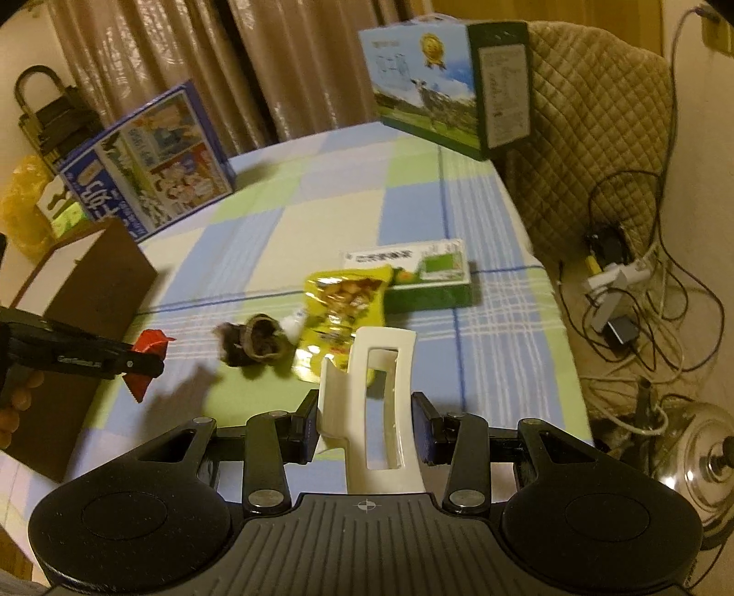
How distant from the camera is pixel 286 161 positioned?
0.589 meters

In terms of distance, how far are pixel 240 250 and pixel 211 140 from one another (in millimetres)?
224

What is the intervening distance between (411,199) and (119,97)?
1.964 m

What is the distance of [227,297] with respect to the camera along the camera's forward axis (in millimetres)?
375

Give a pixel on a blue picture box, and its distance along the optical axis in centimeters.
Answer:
[146, 160], 44.4 centimeters

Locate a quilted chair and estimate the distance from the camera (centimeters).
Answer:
(591,123), 48.4 centimeters

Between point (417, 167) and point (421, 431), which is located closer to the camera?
point (421, 431)

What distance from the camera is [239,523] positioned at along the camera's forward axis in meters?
0.051

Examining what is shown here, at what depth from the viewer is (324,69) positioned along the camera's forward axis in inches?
46.92

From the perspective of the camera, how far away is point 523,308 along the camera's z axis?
0.273 metres

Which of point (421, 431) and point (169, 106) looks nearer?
point (421, 431)

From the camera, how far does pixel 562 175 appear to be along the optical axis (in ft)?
1.876

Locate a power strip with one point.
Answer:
[614,280]

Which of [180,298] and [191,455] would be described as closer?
[191,455]

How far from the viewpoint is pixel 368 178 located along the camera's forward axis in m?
0.469

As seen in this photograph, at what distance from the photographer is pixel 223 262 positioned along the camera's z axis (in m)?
0.425

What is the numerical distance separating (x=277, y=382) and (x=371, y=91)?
58.35 inches

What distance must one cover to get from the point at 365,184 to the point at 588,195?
0.507 m

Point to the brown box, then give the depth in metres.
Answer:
(91,294), 0.329 metres

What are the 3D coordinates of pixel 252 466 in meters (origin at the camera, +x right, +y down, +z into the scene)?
(-0.025, 0.033, 0.068)

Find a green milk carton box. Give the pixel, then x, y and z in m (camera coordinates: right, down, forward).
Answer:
(449, 88), at (0.117, -0.313, 0.385)

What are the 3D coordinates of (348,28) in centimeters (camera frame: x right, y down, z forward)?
(-6.6, -120.3, 105.7)
